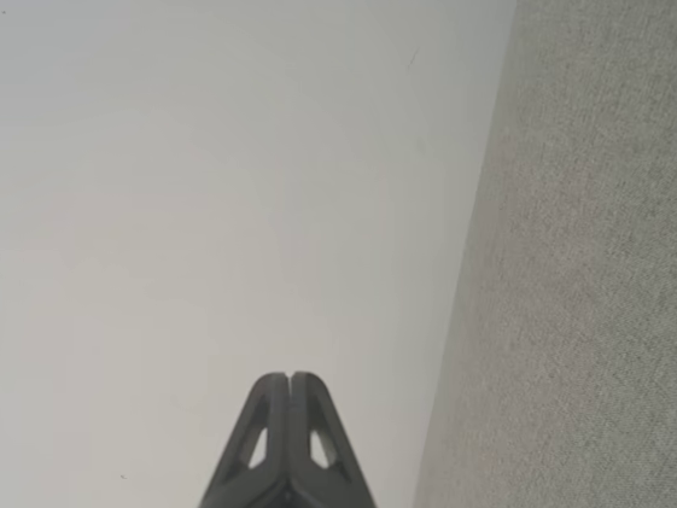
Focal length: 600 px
Q1. What's the depth to the surface at column 385, row 123? Tell me briefly.
A1. Around 530 millimetres.

Q2. From the camera, how far is the surface at column 118, row 98? Tell me briefly.
A2. Around 484 millimetres.

Q3. Between the surface at column 612, row 219 and the surface at column 302, row 99, how far is it? Tell me briefly.
A3. About 331 millimetres.

Q4. Work out how far the surface at column 612, row 219 is from the camera's viewpoint. Answer in a sentence.
A4. Its depth is about 232 millimetres.

Q5. Is the surface at column 238, row 333 less than 370 millimetres from the camera? True or false?
A5. False

